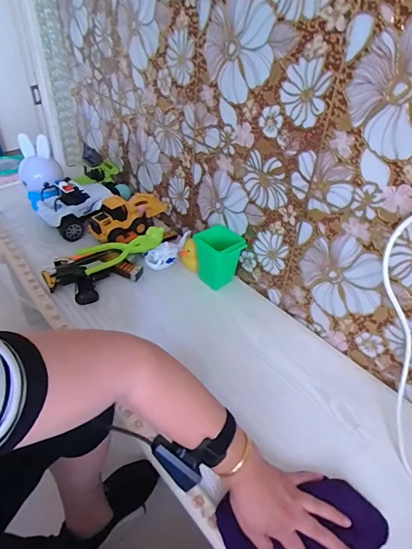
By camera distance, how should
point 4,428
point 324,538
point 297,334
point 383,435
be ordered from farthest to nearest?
point 297,334
point 383,435
point 324,538
point 4,428

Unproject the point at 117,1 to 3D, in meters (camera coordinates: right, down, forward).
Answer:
(-0.196, -0.605, 0.811)

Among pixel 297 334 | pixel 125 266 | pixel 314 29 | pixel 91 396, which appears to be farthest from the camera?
pixel 125 266

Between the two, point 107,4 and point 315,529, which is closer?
point 315,529

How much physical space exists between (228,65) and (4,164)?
62.71 inches

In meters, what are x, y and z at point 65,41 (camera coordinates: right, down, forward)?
(-0.397, -0.659, 1.038)

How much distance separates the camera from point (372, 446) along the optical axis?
56.2 centimetres

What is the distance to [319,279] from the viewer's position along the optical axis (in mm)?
668

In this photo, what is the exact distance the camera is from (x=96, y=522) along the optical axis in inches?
26.35

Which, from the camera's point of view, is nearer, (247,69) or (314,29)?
(314,29)

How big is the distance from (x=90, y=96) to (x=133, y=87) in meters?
0.222

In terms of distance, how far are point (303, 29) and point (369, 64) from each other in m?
0.112

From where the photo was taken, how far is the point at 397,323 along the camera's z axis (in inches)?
23.02

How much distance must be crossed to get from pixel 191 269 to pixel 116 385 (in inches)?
20.67

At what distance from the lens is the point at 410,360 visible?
0.588 m

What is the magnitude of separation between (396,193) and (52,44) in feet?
3.589

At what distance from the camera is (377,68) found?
461mm

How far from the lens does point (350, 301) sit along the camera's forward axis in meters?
0.637

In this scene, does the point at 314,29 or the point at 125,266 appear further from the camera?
the point at 125,266

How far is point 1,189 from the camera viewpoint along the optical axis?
121.1cm

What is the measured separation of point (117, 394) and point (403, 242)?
1.432 ft

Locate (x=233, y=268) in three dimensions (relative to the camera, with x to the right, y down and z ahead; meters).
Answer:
(0.063, -0.014, 0.831)

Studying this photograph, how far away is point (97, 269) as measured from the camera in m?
0.798
